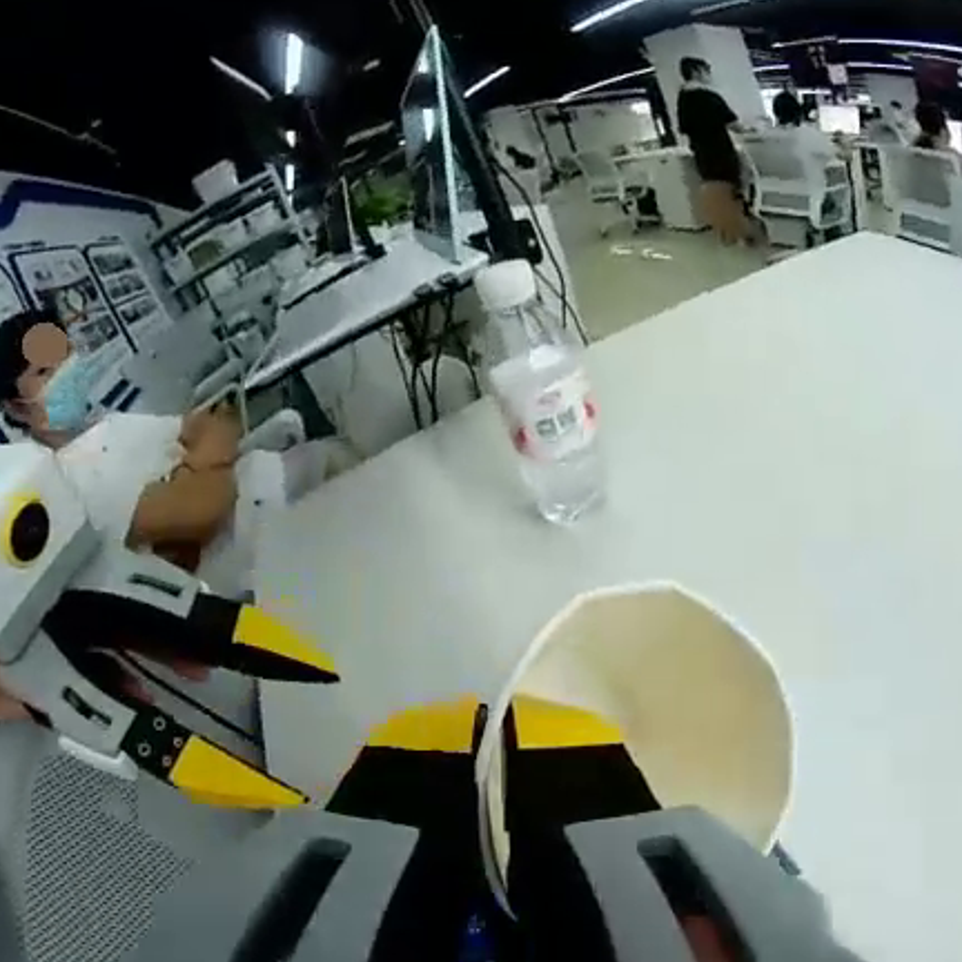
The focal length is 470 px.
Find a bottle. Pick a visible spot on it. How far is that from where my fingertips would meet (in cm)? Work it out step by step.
Where the fingertips would meet: pixel (519, 678), depth ≈ 12.8 cm
Bottle: pixel (540, 388), depth ≈ 25.2 cm
Ahead = object depth − fingertip depth = 25.2 − 12.8 = 12.4 cm
Right of the fingertips ≈ 2.1 cm
Down from the fingertips ≈ -10.9 cm
Total distance = √(ahead² + right² + down²) = √(12.4² + 2.1² + (-10.9)²) = 16.6 cm
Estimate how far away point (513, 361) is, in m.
0.252
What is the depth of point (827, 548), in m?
0.229
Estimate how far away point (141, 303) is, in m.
2.939
